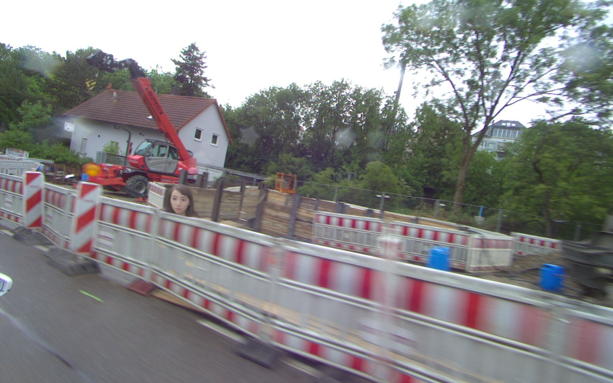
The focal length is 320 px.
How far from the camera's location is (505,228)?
19347 millimetres

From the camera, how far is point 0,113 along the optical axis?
112ft

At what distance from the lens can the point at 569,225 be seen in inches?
757

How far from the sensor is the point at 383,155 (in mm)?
48095

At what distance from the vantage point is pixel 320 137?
50040mm

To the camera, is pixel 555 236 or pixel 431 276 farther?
pixel 555 236

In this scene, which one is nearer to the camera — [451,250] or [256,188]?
[451,250]

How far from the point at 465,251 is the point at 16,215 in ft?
35.6

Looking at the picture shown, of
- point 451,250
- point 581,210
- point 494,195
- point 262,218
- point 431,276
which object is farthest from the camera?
point 494,195

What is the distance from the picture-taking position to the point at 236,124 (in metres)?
57.6

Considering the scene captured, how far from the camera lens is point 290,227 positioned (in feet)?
35.6

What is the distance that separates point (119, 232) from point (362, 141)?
48030 mm

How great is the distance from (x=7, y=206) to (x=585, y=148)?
21.3m

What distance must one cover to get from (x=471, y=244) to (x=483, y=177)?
38.4 meters

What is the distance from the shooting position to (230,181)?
22827mm

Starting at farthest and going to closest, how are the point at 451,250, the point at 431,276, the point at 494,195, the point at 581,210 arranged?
the point at 494,195 → the point at 581,210 → the point at 451,250 → the point at 431,276

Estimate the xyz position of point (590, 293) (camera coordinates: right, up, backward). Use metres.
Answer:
(6.23, -1.98, -6.95)

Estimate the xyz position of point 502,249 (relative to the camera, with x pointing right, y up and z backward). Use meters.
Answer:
(5.63, -1.38, -9.10)

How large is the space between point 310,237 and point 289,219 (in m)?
1.01

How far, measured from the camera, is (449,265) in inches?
301

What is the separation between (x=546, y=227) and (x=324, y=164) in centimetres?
3436

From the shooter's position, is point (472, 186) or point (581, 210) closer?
point (581, 210)

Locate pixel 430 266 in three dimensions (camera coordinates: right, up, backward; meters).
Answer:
(2.90, -1.51, -7.46)
